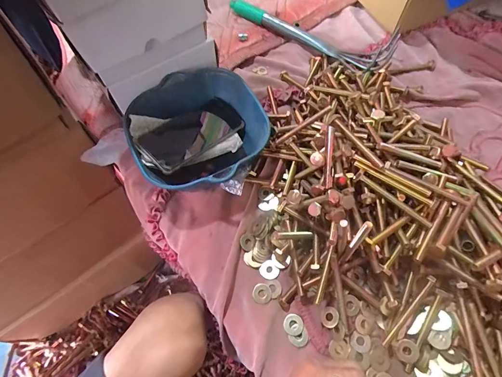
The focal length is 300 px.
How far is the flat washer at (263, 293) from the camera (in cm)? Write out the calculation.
Edge pixels: (261, 283), (261, 304)
True span ≈ 2.8 cm
Apparent span = 304 − 283 = 21 px
Distance = focal length × true span / apparent span = 300 × 2.8 / 21 = 40.0 cm
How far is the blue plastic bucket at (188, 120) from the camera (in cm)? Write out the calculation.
Edge pixels: (124, 126), (271, 126)
True span ≈ 22.5 cm
Apparent span = 271 − 124 = 147 px
Distance = focal length × true span / apparent span = 300 × 22.5 / 147 = 45.9 cm
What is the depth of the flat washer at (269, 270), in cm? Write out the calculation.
Edge pixels: (262, 263), (275, 278)
True span ≈ 2.7 cm
Apparent span = √((275 − 262)² + (278 − 263)²) = 20 px
Distance = focal length × true span / apparent span = 300 × 2.7 / 20 = 40.5 cm
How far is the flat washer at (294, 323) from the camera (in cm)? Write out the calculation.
Edge pixels: (293, 313), (293, 336)
True span ≈ 2.9 cm
Apparent span = 336 − 313 = 23 px
Distance = focal length × true span / apparent span = 300 × 2.9 / 23 = 37.8 cm
